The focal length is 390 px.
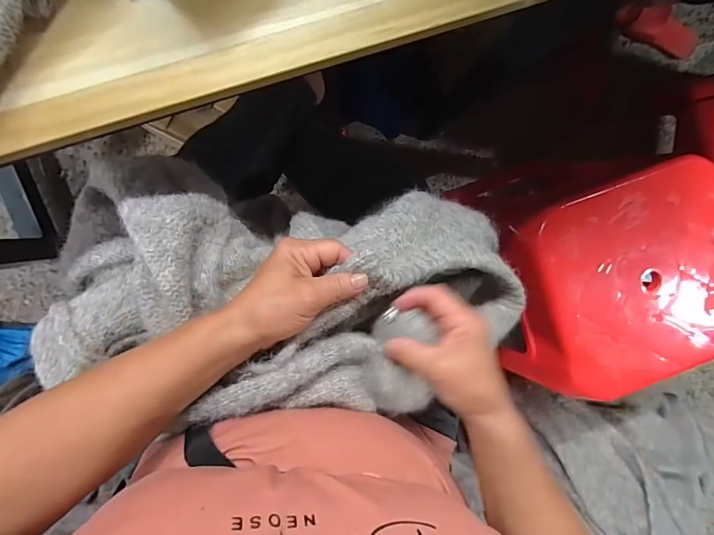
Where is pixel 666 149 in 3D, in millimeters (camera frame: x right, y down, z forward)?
(800, -305, 1021)

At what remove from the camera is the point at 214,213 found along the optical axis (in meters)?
0.356

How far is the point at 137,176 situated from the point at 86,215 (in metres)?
0.088

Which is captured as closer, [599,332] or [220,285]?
[220,285]

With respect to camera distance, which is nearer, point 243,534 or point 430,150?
point 243,534

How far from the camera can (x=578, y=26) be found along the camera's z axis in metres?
0.959

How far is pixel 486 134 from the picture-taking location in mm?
984

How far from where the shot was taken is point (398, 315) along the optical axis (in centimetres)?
33.1

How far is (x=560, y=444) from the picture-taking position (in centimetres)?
76.1

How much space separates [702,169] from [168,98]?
2.199ft

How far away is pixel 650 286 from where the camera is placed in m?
0.565

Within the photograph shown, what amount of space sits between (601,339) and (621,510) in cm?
40.9

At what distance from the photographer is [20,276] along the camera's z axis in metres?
0.911

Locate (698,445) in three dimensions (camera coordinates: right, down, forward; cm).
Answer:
(88.3, 45.9, 101.9)

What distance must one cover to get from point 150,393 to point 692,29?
1.431 m

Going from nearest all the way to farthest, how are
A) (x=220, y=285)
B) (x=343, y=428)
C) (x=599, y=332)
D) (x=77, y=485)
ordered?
1. (x=77, y=485)
2. (x=343, y=428)
3. (x=220, y=285)
4. (x=599, y=332)

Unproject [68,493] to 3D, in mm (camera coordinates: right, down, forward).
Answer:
(-177, 139, 242)

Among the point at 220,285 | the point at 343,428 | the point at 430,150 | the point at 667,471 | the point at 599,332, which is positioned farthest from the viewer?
the point at 430,150

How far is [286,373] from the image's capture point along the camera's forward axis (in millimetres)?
295

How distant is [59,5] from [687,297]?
2.534ft

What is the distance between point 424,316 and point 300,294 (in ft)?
0.349

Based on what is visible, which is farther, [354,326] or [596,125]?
[596,125]

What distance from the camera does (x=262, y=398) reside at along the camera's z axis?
0.958 ft
